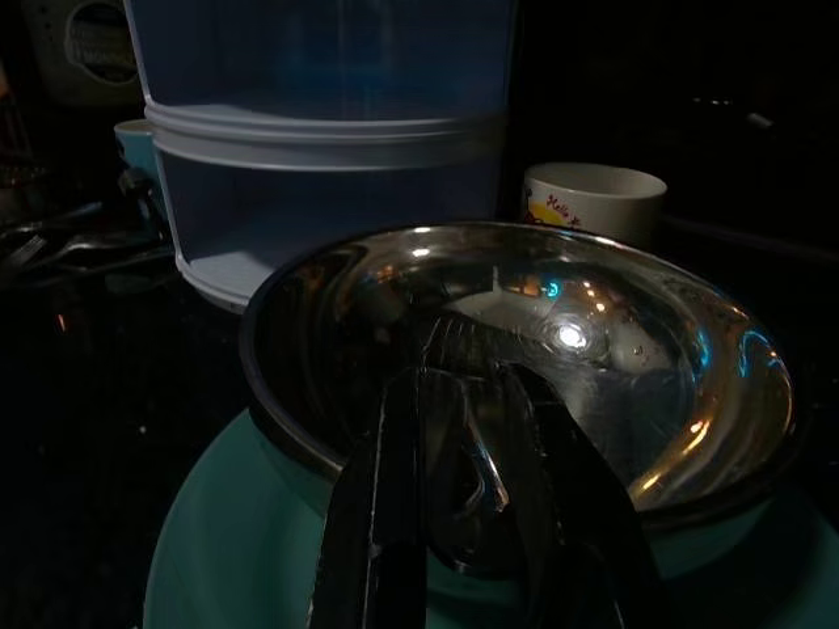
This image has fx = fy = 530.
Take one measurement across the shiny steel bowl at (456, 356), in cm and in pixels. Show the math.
Physical size ≈ 16.1 cm
Edges: (243, 324), (790, 407)
Size in pixels = √((790 - 243)² + (407 - 324)²) = 553 px
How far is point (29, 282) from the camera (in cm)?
42.0
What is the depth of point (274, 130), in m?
0.296
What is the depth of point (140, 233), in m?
0.443
